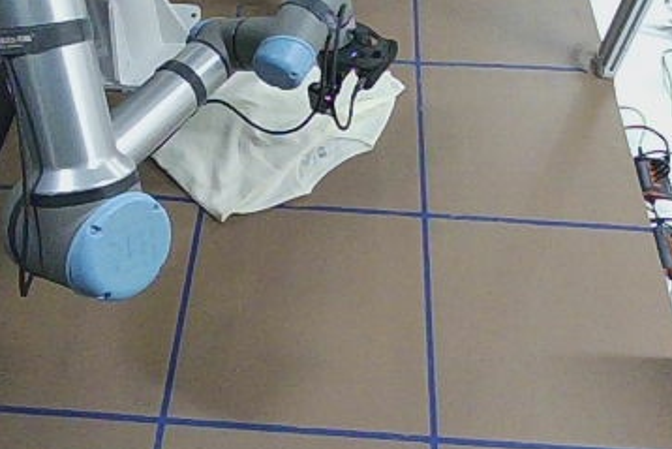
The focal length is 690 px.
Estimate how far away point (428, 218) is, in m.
1.232
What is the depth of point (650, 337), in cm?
109.4
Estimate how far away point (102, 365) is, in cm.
106.7
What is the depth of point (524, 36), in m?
1.510
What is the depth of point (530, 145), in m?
1.330
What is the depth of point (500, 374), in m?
1.060
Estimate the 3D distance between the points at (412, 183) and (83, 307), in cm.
61.5
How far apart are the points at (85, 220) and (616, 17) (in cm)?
113.1
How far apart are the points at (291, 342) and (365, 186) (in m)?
0.339
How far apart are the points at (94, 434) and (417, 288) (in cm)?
55.1
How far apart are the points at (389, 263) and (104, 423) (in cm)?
52.0
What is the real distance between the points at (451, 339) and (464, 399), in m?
0.100
